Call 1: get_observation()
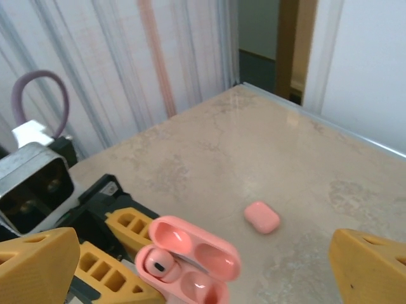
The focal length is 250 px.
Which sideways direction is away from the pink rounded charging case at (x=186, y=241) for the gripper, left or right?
right
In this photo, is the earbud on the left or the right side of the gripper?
left
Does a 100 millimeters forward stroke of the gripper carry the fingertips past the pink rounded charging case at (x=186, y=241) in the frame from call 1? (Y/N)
Y
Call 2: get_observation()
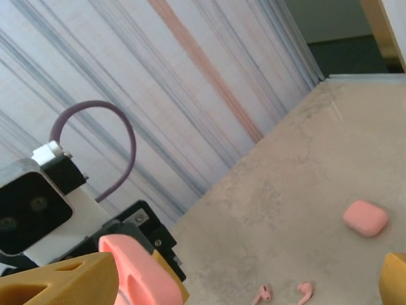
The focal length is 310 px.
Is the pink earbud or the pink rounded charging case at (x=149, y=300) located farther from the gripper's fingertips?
pink earbud
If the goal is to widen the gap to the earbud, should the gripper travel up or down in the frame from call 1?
up
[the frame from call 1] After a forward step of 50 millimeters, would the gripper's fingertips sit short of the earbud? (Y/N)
N
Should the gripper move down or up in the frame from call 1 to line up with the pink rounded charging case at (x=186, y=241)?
down
